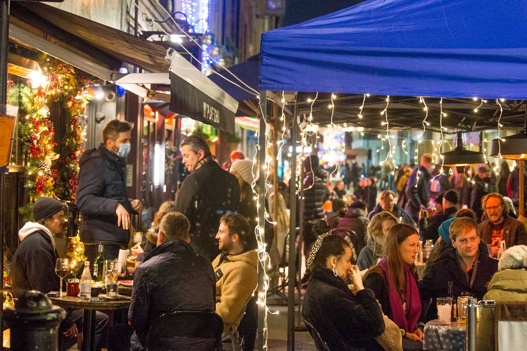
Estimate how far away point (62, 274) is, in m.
5.395
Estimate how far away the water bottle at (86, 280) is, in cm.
541.8
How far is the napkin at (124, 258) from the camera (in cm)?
616.0
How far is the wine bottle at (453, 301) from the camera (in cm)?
496.5
